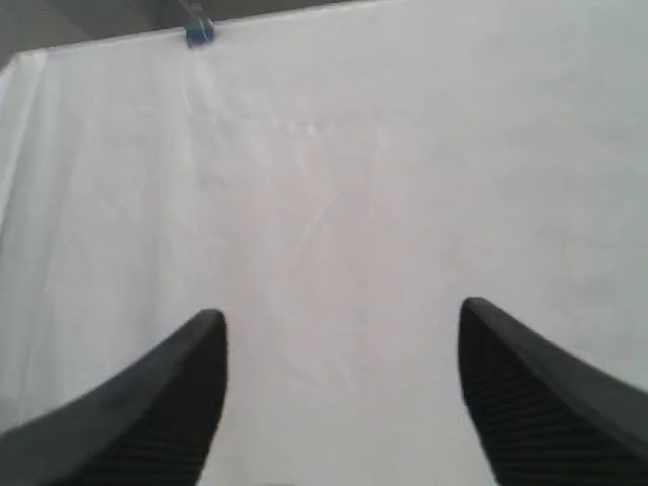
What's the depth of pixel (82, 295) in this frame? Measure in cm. 81.1
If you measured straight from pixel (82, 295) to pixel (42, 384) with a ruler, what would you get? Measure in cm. 14.7
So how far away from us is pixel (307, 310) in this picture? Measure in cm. 75.6
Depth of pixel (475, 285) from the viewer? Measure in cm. 72.7
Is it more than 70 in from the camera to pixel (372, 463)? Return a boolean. False
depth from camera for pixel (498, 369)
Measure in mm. 96
